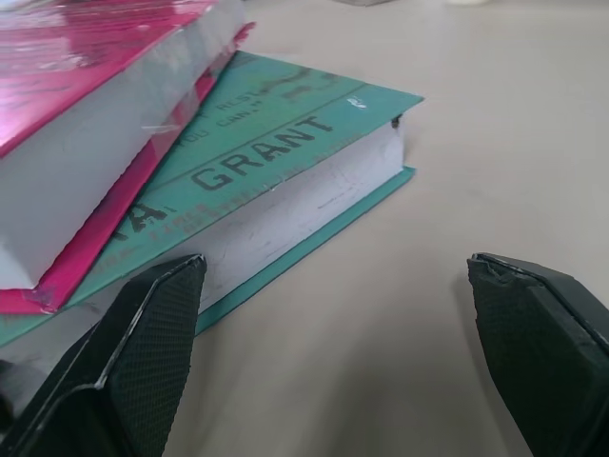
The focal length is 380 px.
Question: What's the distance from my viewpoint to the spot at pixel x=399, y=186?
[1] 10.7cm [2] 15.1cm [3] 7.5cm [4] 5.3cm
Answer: [2] 15.1cm

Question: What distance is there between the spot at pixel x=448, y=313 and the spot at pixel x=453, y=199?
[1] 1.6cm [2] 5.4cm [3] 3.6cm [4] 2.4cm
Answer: [2] 5.4cm

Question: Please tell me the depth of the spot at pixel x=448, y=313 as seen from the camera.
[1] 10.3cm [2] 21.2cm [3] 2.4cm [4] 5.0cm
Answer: [1] 10.3cm

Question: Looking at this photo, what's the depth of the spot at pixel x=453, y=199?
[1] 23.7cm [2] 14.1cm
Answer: [2] 14.1cm

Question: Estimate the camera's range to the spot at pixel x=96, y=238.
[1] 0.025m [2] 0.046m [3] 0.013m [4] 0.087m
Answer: [4] 0.087m

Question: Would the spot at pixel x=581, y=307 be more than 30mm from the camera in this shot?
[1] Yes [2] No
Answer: [1] Yes

